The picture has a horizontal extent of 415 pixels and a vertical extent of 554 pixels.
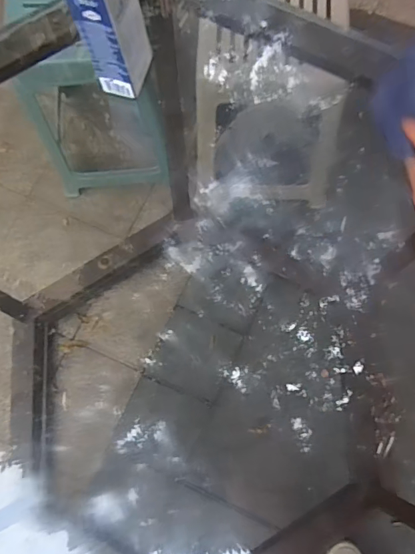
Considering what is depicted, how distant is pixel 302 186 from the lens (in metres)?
1.196

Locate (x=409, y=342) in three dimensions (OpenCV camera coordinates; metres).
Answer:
(0.514, 0.169, 1.132)

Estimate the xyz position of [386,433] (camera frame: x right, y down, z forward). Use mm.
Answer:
(445, 390, 1085)

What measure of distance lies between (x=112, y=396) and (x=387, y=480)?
72.6cm

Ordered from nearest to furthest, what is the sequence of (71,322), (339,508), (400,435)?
(339,508) → (400,435) → (71,322)

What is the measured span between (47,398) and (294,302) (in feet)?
2.276

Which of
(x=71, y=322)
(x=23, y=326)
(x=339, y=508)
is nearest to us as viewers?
(x=339, y=508)

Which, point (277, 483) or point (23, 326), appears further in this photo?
point (277, 483)

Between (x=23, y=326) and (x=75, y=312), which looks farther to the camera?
(x=75, y=312)

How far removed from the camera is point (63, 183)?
4.303ft

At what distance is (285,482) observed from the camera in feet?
3.755

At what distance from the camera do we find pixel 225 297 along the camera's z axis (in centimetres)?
121.5

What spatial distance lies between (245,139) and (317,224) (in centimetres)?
28.2

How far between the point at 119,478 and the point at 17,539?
273 mm

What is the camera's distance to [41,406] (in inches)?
45.56

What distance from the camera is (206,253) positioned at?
1.219m

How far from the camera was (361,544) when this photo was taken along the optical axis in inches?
47.06

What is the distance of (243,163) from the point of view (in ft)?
3.872

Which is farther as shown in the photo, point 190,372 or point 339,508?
point 190,372

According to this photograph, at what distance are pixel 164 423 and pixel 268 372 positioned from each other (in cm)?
31.2

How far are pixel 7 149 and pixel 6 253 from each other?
0.982 feet

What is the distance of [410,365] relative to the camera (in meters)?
1.126

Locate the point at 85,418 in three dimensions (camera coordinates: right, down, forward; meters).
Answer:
(-0.318, 0.368, 1.167)
